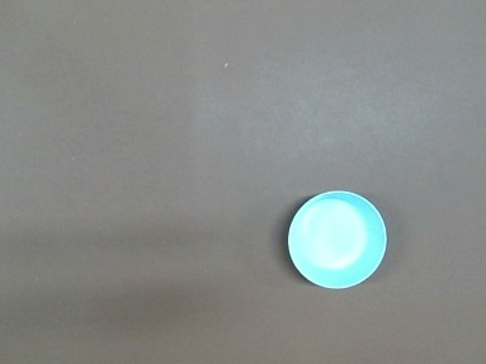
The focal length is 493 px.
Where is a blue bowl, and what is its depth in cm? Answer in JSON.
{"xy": [337, 240], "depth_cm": 63.7}
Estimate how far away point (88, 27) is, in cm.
61.4
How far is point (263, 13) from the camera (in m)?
0.613
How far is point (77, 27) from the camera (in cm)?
61.4
